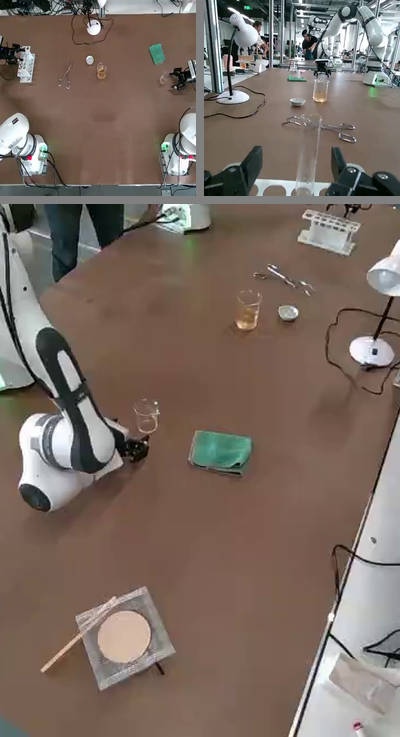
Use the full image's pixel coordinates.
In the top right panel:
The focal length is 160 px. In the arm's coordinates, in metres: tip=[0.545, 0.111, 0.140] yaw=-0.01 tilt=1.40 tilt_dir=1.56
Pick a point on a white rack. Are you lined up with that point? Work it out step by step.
White rack: at (276, 188)
Spot straight below the gripper: (297, 151)
Error right in the image ≈ -0.021 m
Error up in the image ≈ -0.003 m
Image right, in the arm's axes = (cos(yaw), sin(yaw)) = (cos(-0.01), sin(-0.01)) = (1.000, -0.010)
Image up, in the arm's axes = (-sin(yaw), cos(yaw)) = (0.010, 1.000)
Move = error right · image right + error up · image up = -0.021 · (1.000, -0.010) + (-0.003) · (0.010, 1.000) = (-0.021, -0.003) m
New position = tip + move = (0.545, 0.111) + (-0.021, -0.003) = (0.524, 0.108) m
Distance to move = √((-0.021)² + (-0.003)²) = 0.021 m
Lined up (within 0.02 m)? 0.021 ≥ 0.02, so no
